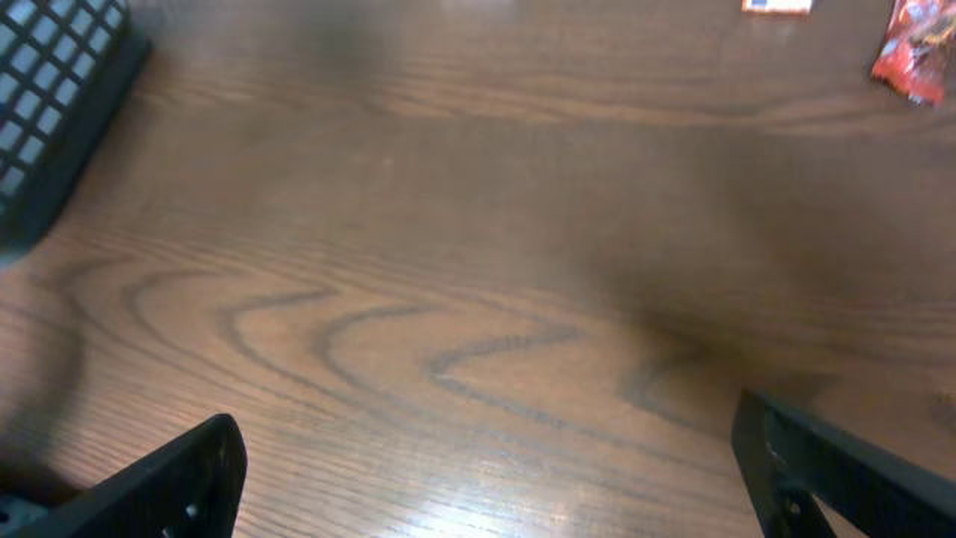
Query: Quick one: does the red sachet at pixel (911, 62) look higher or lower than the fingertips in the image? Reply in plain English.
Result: In the image, the red sachet at pixel (911, 62) appears higher than the fingertips.
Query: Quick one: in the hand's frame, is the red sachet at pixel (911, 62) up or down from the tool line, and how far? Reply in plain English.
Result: The up/down move of the end effector in its own frame that lines it up with the red sachet at pixel (911, 62) is 6.2 cm up.
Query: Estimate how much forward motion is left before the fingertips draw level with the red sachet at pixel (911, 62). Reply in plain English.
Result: The red sachet at pixel (911, 62) lies ahead of the gripper tips, along the gripper axis, by 30.4 cm.
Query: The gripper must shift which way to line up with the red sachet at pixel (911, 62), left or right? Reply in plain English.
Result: To reach the red sachet at pixel (911, 62), the hand has to go right.
